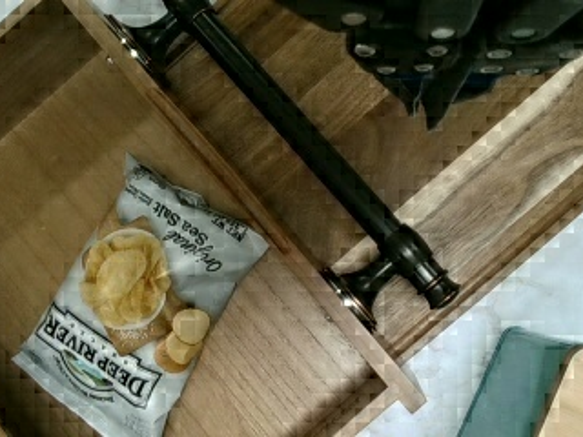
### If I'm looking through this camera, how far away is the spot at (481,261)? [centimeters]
42.0 cm

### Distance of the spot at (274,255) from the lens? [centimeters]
42.5 cm

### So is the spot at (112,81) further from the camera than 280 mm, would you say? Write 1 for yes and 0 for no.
1

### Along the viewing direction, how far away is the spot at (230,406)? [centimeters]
41.6 cm

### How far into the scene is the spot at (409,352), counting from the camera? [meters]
0.418 m

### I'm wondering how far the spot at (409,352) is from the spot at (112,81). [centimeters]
31.7 cm

